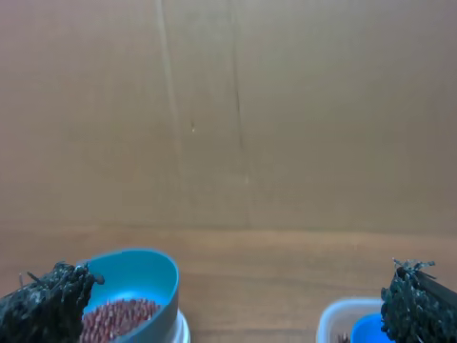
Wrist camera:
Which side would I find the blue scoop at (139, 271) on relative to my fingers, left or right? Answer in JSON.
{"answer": "left"}
